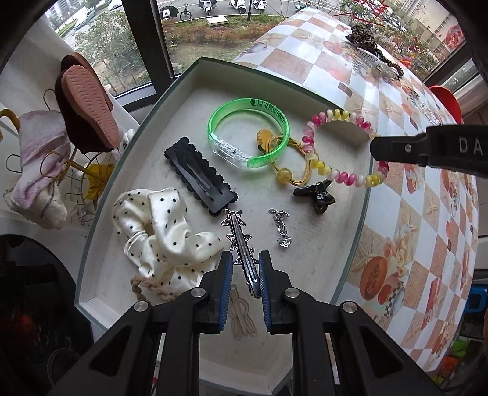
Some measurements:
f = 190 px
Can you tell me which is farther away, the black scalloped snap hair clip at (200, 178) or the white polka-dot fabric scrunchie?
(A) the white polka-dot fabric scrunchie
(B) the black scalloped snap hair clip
B

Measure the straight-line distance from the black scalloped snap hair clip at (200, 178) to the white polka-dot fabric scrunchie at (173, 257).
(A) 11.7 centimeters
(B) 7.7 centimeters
B

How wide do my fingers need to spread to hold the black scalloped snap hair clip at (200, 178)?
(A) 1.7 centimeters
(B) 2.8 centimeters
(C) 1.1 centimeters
B

